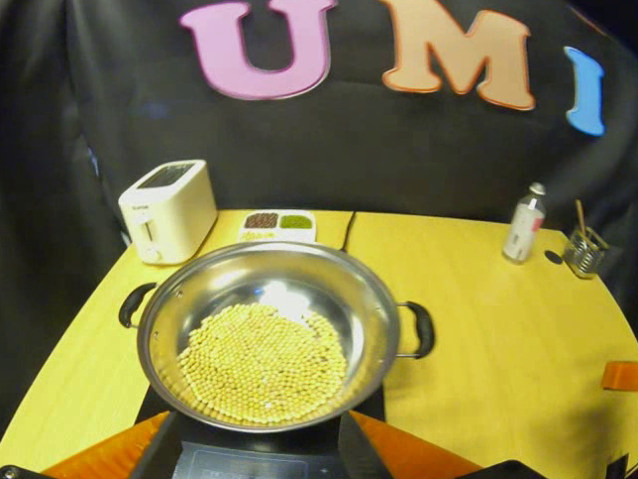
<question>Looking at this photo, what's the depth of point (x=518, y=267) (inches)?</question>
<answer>22.8 inches.</answer>
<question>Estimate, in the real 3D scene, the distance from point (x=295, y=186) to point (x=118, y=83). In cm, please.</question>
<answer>49.9 centimeters.</answer>
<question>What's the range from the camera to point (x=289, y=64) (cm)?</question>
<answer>53.4 centimeters.</answer>
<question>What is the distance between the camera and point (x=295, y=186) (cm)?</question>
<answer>69.4 centimeters.</answer>
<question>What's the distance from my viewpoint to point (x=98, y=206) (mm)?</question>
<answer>675 millimeters.</answer>
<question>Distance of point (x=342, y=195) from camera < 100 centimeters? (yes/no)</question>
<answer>Yes.</answer>
